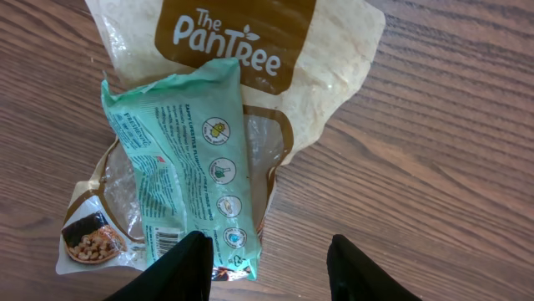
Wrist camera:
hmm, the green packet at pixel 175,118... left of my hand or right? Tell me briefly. Hmm, left.
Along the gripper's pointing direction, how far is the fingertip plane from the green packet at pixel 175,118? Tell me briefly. Approximately 0.047m.
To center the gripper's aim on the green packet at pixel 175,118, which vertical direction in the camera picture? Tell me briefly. Should be up.
